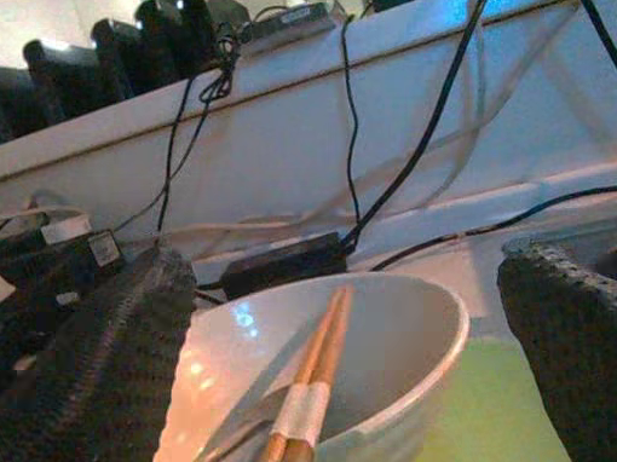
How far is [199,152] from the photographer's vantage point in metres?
0.55

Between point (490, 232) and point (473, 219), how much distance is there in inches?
0.90

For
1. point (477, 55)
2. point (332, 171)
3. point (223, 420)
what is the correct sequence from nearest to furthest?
point (223, 420) → point (477, 55) → point (332, 171)

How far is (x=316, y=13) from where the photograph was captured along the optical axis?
0.44 m

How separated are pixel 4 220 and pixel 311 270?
393 millimetres

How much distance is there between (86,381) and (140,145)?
0.54 m

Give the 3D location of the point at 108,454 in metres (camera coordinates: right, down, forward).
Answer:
(-0.027, 0.030, 0.064)

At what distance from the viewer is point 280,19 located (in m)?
0.45

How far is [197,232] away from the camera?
0.57m

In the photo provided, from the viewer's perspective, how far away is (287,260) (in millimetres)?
504

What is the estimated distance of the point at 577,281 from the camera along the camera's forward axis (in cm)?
7.5

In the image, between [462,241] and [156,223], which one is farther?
[156,223]

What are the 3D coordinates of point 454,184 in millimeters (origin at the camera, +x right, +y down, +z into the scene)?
(150, -48, 505)

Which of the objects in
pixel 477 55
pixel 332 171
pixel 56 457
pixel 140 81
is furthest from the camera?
pixel 140 81

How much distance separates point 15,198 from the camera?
0.63 m

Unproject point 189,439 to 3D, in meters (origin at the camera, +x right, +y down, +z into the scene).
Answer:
(-0.054, 0.095, 0.221)

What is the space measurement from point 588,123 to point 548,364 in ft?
1.50

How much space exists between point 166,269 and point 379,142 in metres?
0.43

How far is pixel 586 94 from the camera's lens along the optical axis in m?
0.45

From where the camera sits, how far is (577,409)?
0.240ft

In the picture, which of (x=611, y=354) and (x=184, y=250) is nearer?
(x=611, y=354)

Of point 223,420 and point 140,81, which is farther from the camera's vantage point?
point 140,81
